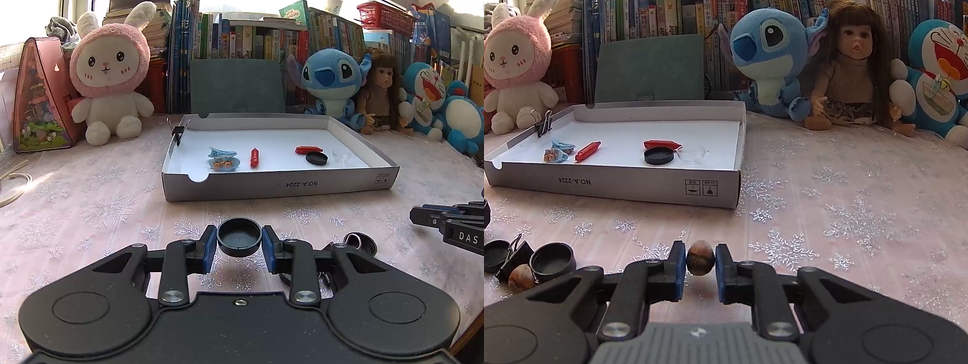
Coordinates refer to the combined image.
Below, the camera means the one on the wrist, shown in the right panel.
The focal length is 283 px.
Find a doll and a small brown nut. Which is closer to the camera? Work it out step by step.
Doll: pixel (856, 67), depth ≈ 40.3 cm
Small brown nut: pixel (700, 258), depth ≈ 12.8 cm
Depths: 12.8 < 40.3
Closer to the camera: small brown nut
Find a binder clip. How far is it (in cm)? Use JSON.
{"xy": [518, 254], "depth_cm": 16.9}
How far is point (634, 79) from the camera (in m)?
0.509
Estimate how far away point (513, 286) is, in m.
0.148
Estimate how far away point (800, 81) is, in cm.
44.8
